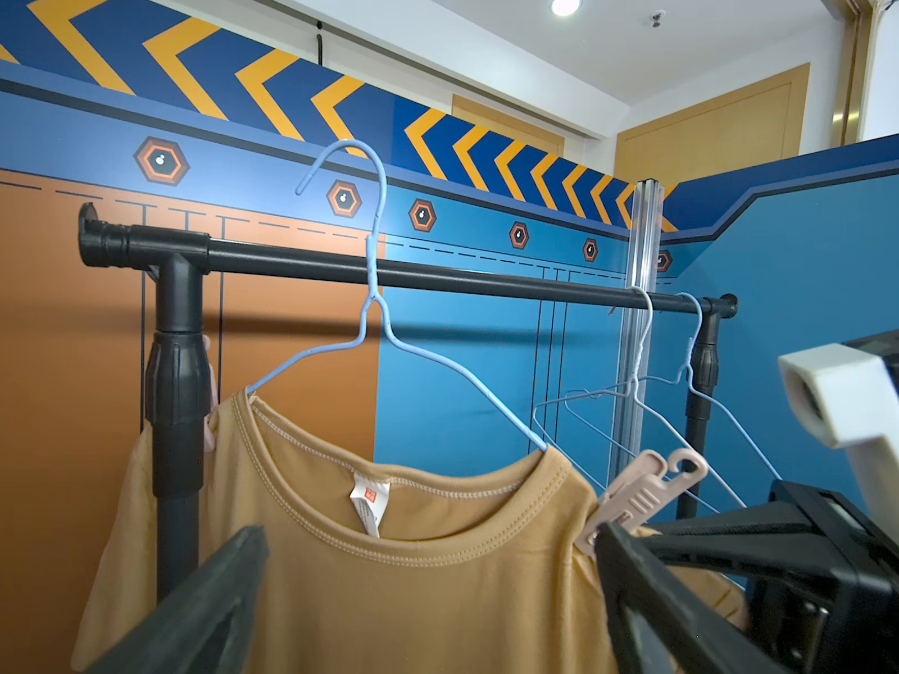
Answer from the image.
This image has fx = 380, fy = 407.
Prompt: Tell me whether the jaws would still fall short of the pink plastic clothespin near (638,495) once pushed 30 millimeters along their axis. Answer yes or no.
Response: Yes

Prompt: In the end effector's frame, what displacement reaches the pale yellow t-shirt near (472,591)? (Unit: mm)
Response: 23 right, then 143 down, then 73 forward

Prompt: Which direction and how far sideways to align the fingertips with the pink plastic clothespin near (638,495)? (Unit: mm)
Response: 96 right

